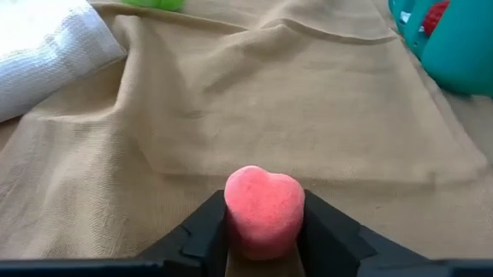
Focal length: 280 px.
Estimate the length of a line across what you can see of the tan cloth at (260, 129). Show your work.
Real span: about 21.9 cm
Opposite edges: (15, 132), (461, 127)
Apparent span = sqrt((461 - 15)^2 + (132 - 127)^2) = 446 px
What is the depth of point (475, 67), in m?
0.15
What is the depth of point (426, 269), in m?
0.04
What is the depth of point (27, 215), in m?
0.10
